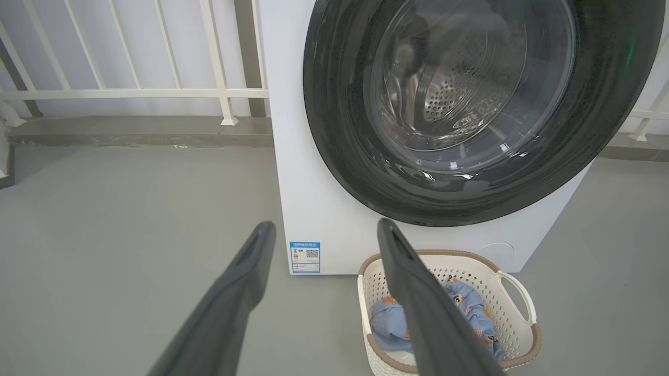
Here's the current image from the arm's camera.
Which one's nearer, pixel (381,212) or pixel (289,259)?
The nearer one is pixel (381,212).

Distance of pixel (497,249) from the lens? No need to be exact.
That's 58 centimetres.

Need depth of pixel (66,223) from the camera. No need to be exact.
Maybe 74 centimetres.

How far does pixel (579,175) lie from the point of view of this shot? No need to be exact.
47 centimetres.

